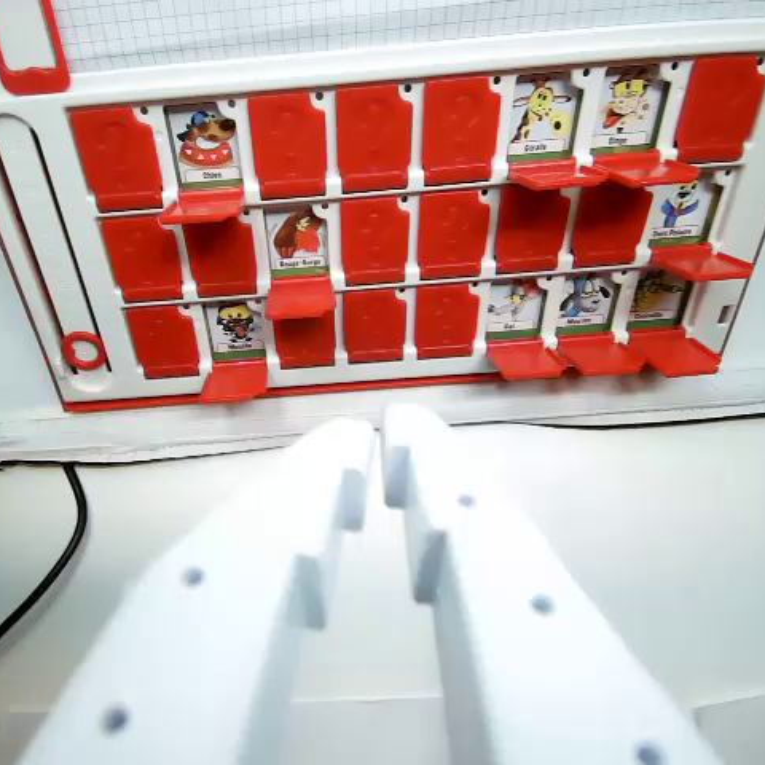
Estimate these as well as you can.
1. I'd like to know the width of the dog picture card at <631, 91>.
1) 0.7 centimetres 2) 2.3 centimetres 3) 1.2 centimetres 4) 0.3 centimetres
2
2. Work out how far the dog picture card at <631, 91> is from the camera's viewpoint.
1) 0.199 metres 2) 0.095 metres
1
